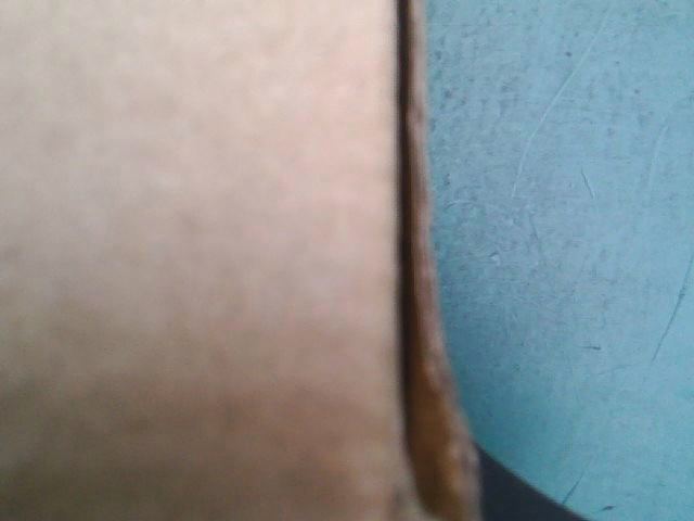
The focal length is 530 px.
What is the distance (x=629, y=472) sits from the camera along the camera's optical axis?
18.7 centimetres

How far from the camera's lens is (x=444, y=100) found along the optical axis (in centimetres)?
22.2

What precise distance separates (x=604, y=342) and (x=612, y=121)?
8.4 cm

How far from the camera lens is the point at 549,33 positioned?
219 mm

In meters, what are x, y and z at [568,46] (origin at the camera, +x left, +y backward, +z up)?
(-0.089, -0.216, 0.076)

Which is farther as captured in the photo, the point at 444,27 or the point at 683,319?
the point at 444,27

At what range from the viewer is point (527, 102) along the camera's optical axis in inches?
8.49

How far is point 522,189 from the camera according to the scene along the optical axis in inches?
8.27

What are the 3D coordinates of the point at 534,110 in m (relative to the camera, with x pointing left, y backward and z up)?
(-0.075, -0.214, 0.050)

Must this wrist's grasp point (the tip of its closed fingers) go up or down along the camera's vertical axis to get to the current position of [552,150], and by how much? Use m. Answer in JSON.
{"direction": "up", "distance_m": 0.065}

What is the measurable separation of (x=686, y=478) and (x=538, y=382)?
56 mm

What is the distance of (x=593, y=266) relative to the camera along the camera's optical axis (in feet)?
0.657

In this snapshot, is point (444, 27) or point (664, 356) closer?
point (664, 356)

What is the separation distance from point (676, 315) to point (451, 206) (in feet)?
0.288

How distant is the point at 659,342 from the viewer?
0.192m

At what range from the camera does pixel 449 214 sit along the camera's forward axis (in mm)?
213

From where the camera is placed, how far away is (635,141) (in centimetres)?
20.5

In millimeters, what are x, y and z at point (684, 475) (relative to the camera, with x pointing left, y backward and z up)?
(-115, -183, -82)

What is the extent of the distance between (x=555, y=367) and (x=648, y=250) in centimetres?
5.5

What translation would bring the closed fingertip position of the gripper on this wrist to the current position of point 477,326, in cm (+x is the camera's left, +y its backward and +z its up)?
(-4.9, -8.2, -0.2)

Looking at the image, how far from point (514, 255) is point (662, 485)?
0.092 metres

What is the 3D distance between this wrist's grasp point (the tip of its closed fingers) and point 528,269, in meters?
0.108

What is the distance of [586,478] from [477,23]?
7.06 inches
